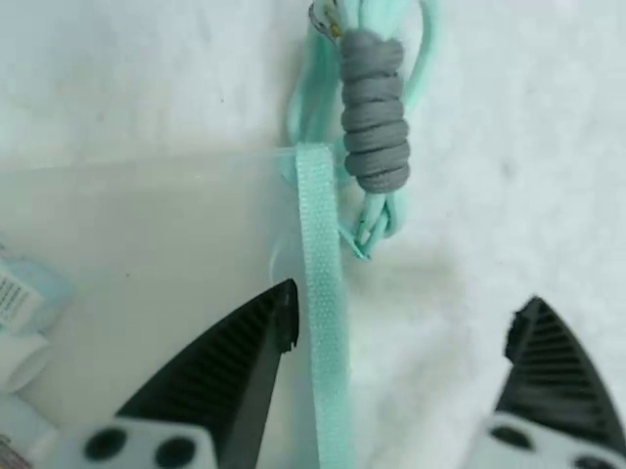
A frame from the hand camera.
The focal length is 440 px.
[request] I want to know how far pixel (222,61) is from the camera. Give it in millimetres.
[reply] Looks like 163 mm.
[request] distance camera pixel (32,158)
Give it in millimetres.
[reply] Roughly 168 mm.
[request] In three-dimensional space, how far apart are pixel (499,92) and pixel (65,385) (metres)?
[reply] approx 0.189 m
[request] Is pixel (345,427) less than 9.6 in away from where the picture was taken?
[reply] yes
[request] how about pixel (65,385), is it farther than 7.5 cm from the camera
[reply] yes
